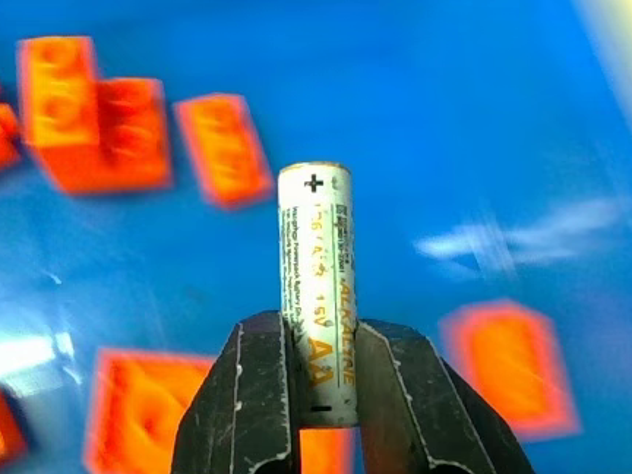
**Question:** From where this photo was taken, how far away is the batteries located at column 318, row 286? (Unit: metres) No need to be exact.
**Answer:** The batteries located at column 318, row 286 sits about 0.11 m away.

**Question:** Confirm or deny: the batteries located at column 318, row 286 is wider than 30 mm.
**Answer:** No

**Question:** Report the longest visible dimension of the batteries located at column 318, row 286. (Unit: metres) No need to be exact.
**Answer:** Around 0.05 m, longest side.

